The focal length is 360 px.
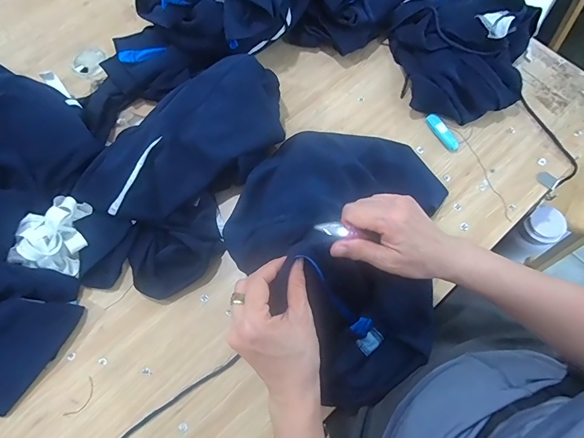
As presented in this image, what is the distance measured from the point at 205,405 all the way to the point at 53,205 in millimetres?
347

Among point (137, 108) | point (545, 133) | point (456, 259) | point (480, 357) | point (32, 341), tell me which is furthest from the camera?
point (137, 108)

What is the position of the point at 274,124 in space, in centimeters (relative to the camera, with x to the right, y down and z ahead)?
(-2.5, -14.1, 53.7)

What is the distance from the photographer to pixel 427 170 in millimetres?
533

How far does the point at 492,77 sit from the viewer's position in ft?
1.72

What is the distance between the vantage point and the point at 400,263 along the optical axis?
0.33 m

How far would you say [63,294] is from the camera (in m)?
0.50

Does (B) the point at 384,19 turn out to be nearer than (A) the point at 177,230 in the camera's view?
No

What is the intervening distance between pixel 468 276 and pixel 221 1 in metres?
0.51

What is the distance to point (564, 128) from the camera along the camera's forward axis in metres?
0.54

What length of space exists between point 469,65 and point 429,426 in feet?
1.58

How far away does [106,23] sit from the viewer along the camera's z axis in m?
0.68

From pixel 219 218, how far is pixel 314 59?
32.7 cm

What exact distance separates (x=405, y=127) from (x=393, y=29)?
170mm

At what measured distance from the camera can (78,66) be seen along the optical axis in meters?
0.65

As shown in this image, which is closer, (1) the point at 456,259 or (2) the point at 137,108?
(1) the point at 456,259

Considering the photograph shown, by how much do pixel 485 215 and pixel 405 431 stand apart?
317mm

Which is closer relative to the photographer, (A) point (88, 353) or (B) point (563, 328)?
(B) point (563, 328)

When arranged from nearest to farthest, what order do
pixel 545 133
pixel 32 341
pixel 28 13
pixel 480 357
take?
pixel 480 357 → pixel 32 341 → pixel 545 133 → pixel 28 13

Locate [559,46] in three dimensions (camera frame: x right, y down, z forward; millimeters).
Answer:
(932, -601, 1220)

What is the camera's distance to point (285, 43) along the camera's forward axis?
648 mm

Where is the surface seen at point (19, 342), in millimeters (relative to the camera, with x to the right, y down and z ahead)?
(-349, 159, 474)

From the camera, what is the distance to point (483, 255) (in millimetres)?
351
